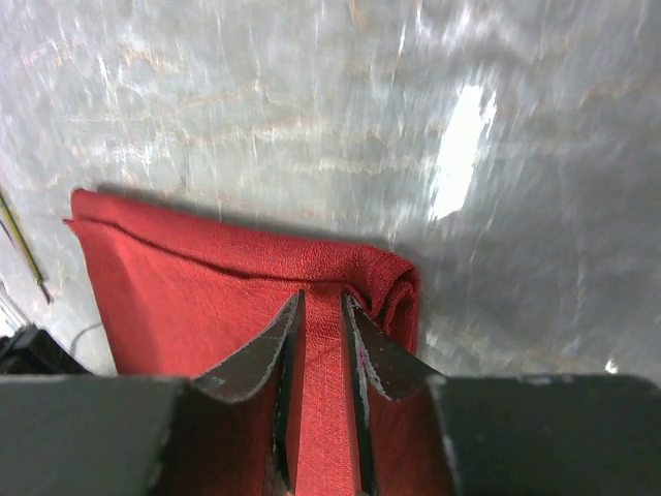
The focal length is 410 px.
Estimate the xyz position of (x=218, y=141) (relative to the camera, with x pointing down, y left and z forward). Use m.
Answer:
(-0.046, 0.047, 0.173)

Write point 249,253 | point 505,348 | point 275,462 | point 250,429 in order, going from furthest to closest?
1. point 249,253
2. point 505,348
3. point 275,462
4. point 250,429

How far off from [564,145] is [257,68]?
104mm

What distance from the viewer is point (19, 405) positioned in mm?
33

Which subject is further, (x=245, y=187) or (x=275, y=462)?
(x=245, y=187)

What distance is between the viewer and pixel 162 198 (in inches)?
8.62

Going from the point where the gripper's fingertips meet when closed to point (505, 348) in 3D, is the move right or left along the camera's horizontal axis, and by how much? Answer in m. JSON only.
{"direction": "right", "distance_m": 0.055}

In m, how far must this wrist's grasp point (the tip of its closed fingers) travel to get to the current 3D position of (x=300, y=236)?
0.03

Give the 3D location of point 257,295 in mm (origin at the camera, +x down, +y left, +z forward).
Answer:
(21, 32, 180)

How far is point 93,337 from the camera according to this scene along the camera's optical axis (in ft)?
1.29

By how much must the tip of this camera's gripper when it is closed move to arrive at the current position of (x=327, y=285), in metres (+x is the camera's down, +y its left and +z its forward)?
(-0.007, -0.002, 0.005)

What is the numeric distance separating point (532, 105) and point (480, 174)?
20mm

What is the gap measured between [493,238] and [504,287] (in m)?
0.01

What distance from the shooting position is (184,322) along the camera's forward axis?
0.778 feet

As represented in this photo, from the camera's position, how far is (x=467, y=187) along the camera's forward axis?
0.367 ft

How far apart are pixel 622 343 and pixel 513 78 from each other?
0.07 m

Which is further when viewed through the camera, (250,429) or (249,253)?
(249,253)

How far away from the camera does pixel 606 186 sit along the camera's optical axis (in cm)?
9.1

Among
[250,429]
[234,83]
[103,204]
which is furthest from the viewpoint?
[103,204]

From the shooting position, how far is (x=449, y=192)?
4.55 inches

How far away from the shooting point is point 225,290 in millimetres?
194

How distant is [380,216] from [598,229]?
6.1 centimetres

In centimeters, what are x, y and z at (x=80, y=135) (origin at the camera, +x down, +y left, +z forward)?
(-7.3, 16.1, 25.9)

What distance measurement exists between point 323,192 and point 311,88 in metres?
0.04

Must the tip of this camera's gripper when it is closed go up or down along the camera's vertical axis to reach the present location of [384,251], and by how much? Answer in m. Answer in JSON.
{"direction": "up", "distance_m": 0.020}

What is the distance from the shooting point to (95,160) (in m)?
0.26

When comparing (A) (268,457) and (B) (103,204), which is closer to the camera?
(A) (268,457)
